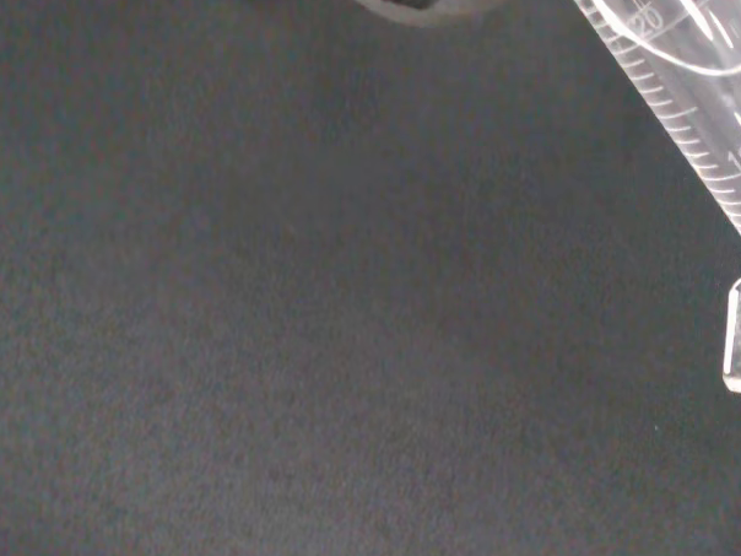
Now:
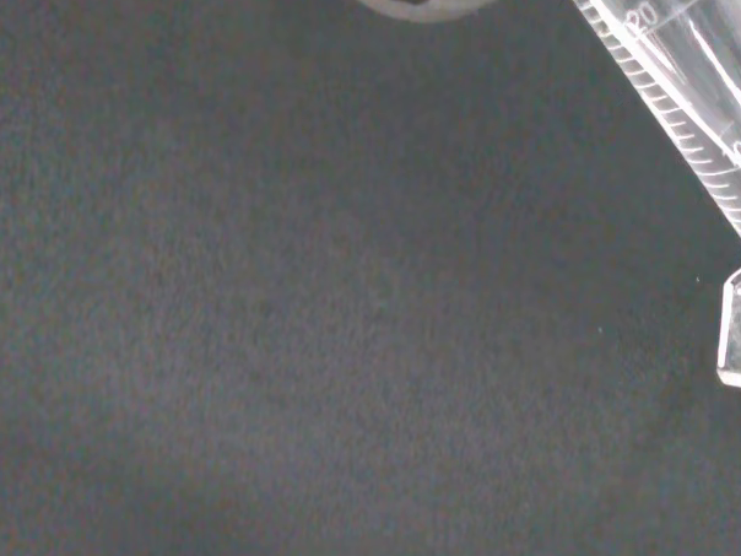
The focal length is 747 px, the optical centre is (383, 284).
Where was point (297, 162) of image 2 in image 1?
[326, 245]
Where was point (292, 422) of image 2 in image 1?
[311, 528]
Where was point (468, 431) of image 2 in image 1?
[507, 546]
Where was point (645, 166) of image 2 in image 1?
[690, 247]
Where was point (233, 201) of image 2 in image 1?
[262, 285]
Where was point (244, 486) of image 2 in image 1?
out of view
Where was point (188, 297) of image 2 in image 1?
[210, 384]
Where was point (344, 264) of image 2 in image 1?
[370, 350]
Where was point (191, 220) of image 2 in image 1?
[220, 303]
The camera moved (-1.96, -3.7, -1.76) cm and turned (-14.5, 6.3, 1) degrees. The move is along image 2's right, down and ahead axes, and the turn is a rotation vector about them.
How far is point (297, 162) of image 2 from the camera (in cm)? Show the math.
In image 1: (326, 245)
Lens distortion: small
With the camera's turn undone = (326, 245) rotated by (14.5, -6.3, -1) degrees = (235, 48)
Disparity in y = 48 − 162 = -114 px
Pixels from centre = 48 − 284 = -236 px
Depth = (focal length × move down − pixels from centre × move ahead) ÷ disparity = (747 × (-3.7) − (-236) × (-1.76)) ÷ (-114) = (-2763.9 − 415.36) ÷ (-114) = -3179.26 ÷ (-114) = 27.9 cm
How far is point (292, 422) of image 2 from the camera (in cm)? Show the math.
In image 1: (311, 528)
Lens distortion: small
With the camera's turn undone = (311, 528) rotated by (14.5, -6.3, -1) degrees = (235, 335)
Disparity in y = 335 − 422 = -87 px
Pixels from centre = 335 − 284 = 51 px
Depth = (focal length × move down − pixels from centre × move ahead) ÷ disparity = (747 × (-3.7) − 51 × (-1.76)) ÷ (-87) = (-2763.9 − (-89.76)) ÷ (-87) = -2674.14 ÷ (-87) = 30.7 cm
